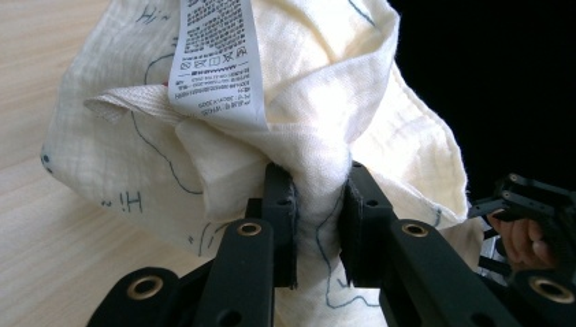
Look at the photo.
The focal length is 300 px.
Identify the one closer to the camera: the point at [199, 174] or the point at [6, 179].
The point at [199, 174].
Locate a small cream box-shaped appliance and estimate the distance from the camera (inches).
No small cream box-shaped appliance in this image.
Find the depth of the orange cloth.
No orange cloth in view.
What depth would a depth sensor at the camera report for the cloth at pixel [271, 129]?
Approx. 3.7 in.
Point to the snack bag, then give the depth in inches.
No snack bag in this image.
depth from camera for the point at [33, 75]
Approx. 8.3 in.
